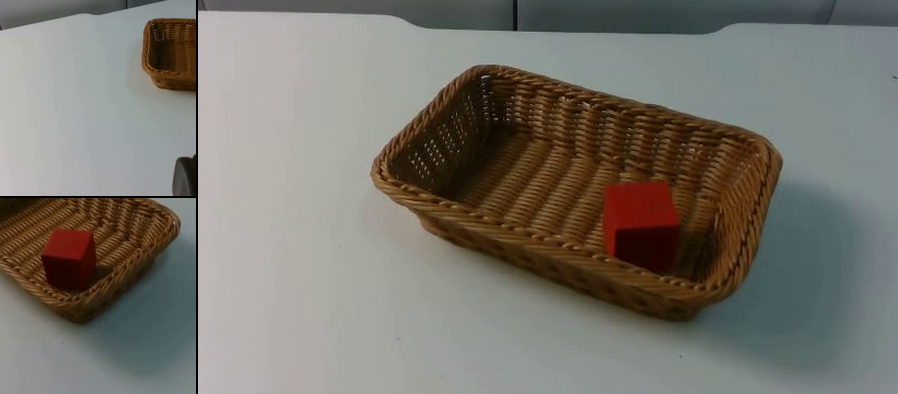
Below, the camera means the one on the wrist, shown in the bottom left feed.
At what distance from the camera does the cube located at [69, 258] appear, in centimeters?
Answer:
47.3 cm
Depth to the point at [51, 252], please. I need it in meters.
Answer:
0.482 m
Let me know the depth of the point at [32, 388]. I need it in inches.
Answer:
17.1 in
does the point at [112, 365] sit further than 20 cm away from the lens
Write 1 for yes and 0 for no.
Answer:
1
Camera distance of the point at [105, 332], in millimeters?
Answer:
476 mm
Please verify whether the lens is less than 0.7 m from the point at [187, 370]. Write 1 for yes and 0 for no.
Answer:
1
